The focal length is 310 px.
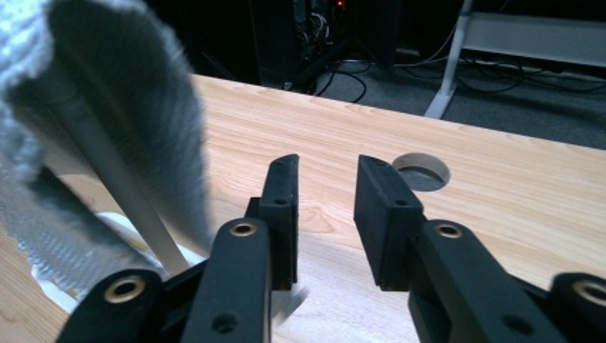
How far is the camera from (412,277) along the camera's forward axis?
7.5 cm

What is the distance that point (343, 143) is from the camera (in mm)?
310

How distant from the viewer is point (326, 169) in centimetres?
28.5

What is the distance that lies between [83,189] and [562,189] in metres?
0.42

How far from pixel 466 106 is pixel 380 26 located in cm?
53.1

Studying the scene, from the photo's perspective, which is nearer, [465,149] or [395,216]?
[395,216]

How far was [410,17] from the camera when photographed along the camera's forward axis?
1.65 metres

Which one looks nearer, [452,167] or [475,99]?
[452,167]

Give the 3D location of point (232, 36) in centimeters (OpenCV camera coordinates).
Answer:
(-33.8, -64.9, 149.1)

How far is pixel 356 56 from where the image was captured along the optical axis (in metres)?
1.87

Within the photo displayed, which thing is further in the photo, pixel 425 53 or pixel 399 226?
pixel 425 53

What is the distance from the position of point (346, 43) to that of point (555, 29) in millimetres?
969

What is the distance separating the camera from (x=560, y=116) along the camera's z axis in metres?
1.28

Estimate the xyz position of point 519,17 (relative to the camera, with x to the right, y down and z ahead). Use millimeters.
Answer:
(801, -567, 1138)

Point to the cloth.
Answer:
[136, 92]

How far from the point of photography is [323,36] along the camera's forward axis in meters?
1.64

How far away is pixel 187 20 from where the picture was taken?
124.8 cm

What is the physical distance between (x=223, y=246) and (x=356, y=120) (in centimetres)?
29.0
